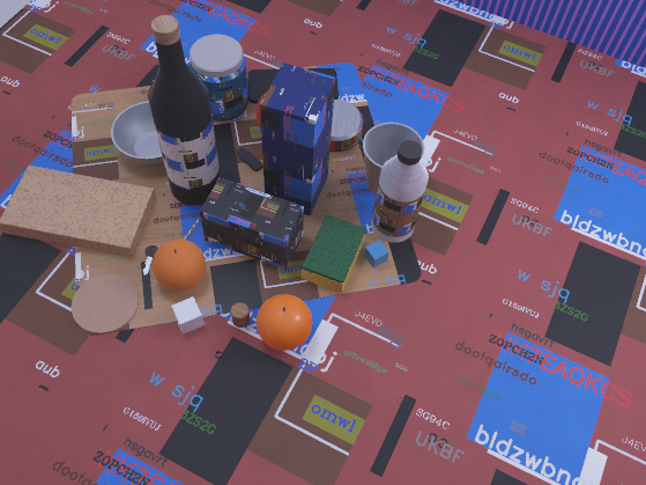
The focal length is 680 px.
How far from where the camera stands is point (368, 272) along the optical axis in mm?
961

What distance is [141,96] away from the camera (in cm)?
111.7

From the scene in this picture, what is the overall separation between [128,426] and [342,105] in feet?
1.873

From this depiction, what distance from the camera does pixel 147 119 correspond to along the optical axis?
106.8 cm

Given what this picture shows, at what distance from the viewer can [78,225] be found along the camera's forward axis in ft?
3.114

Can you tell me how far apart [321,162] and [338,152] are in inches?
4.63

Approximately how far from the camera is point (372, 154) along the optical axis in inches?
40.45

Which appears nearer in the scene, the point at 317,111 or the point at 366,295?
the point at 317,111

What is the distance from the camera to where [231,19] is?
122.5cm

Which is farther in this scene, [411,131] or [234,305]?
[411,131]

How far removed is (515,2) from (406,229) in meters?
0.531

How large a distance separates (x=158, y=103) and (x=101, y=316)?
29.1 centimetres

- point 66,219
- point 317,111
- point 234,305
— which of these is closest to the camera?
point 317,111

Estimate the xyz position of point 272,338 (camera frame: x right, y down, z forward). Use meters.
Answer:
(-0.063, 0.120, 0.851)

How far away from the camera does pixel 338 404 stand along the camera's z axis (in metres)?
0.859

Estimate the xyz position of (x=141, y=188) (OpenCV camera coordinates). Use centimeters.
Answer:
(-26.2, -7.9, 98.7)

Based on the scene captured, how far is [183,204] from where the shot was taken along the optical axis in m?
1.009
